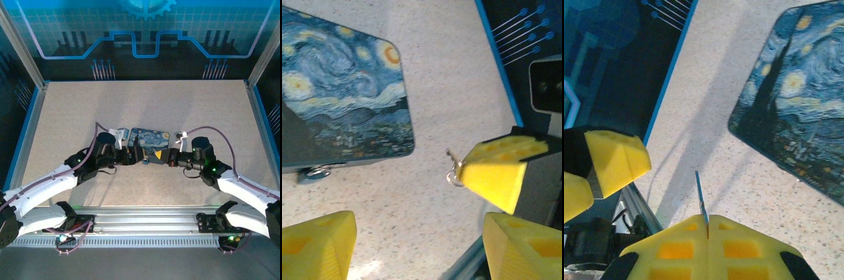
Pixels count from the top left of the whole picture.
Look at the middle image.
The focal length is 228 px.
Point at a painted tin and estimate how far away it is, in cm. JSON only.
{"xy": [322, 87], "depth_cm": 18.5}
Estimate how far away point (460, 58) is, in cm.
50.3
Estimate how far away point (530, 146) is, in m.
0.162
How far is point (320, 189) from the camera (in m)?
0.237
